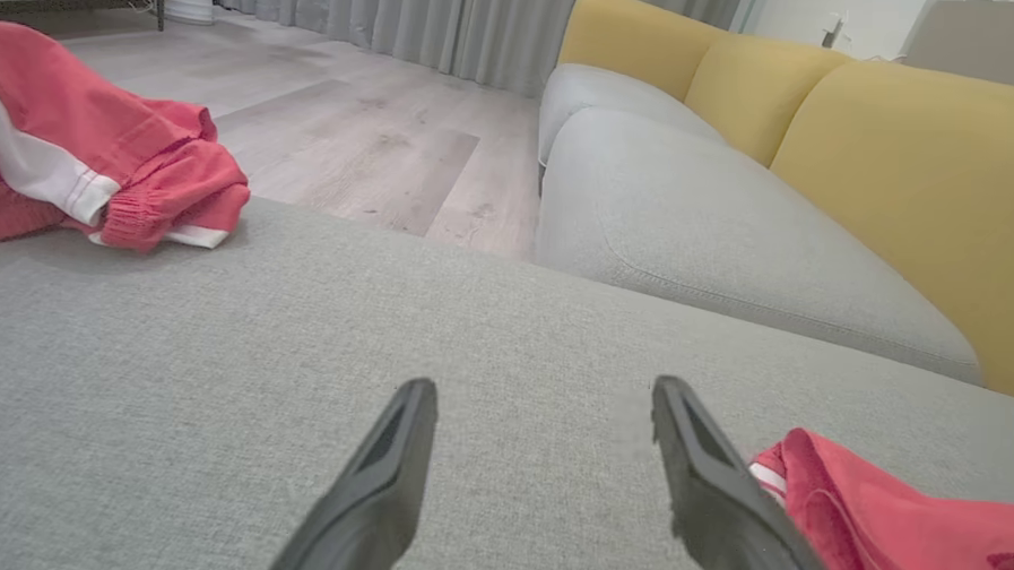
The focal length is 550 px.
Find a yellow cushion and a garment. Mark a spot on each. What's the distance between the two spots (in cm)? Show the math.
Yellow cushion: pixel (760, 72), depth ≈ 181.8 cm
Garment: pixel (86, 157), depth ≈ 29.0 cm
Difference across the image ≈ 127.6 cm
Depth difference = 181.8 − 29.0 = 152.8 cm
Total distance = √(difference across the image² + depth difference²) = √(127.6² + 152.8²) = 199.1 cm
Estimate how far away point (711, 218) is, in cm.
76.5
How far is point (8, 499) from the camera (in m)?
0.178
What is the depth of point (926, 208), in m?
0.940
